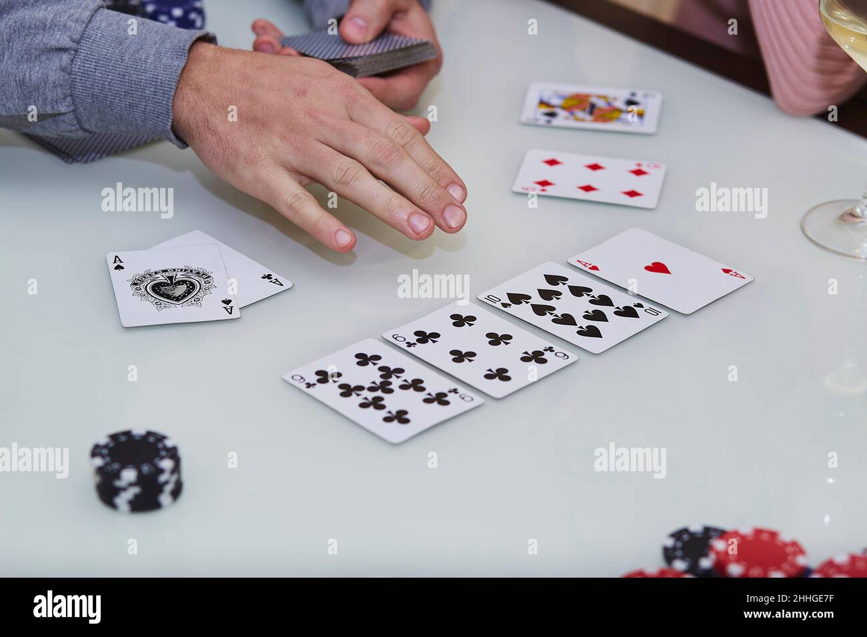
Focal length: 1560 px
Prompt: Find the distance between the spot at pixel (x=527, y=272) and the black poker chip at (x=137, y=470). Use a full sentence.
Response: The black poker chip at (x=137, y=470) lies at a distance from the spot at pixel (x=527, y=272) of about 270 mm.

Prompt: quick check: the spot at pixel (x=491, y=492) or the spot at pixel (x=527, y=272) closer to cam? Use a full sentence.
Response: Out of the spot at pixel (x=491, y=492) and the spot at pixel (x=527, y=272), closest to the camera is the spot at pixel (x=491, y=492).

Prompt: Could you estimate how far the black poker chip at (x=137, y=470) is from the camera? Use a full sentence.
Response: Relative to the camera, the black poker chip at (x=137, y=470) sits at a depth of 681 mm.

Prompt: Find the distance between the spot at pixel (x=281, y=510) and the camera. Use a full sentence.
Response: The spot at pixel (x=281, y=510) has a depth from the camera of 692 mm.

Prompt: Tell me the distance between the red poker chip at (x=757, y=554) and the spot at pixel (x=782, y=240). Use a full sentence.
Response: The red poker chip at (x=757, y=554) and the spot at pixel (x=782, y=240) sit about 288 mm from each other.

Prompt: Is the red poker chip at (x=757, y=554) nearer the camera than the spot at pixel (x=782, y=240) is? Reply YES or NO.
Response: YES

